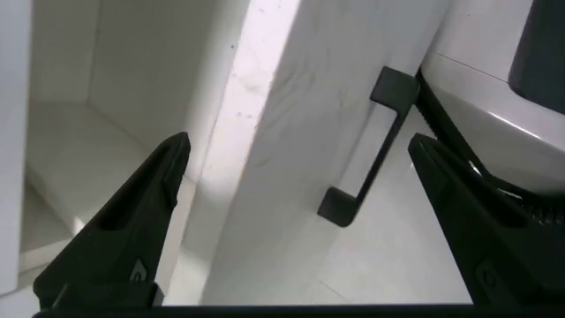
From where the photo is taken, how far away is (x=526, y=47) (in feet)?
0.91

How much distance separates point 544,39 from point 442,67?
0.08m

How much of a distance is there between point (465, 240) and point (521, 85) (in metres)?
0.28

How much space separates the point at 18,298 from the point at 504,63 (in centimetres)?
47.4

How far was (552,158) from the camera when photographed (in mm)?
290

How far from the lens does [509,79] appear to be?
0.29 metres

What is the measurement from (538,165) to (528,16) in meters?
0.15

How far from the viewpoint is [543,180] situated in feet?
0.99

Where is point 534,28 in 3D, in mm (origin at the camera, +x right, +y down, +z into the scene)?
(240, -128, 272)

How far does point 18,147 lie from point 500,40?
1.363ft

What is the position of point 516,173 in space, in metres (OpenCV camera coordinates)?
(0.254, 0.011, 0.309)

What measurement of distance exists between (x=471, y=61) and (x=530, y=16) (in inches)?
2.23

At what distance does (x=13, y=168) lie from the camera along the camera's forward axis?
17.5cm

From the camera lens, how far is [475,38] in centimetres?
30.1

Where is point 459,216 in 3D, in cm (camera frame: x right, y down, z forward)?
(6.0, 1.8, 9.7)

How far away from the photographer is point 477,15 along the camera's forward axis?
29.7cm

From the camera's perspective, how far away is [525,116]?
0.960ft

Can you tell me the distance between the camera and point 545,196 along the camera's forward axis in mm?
305
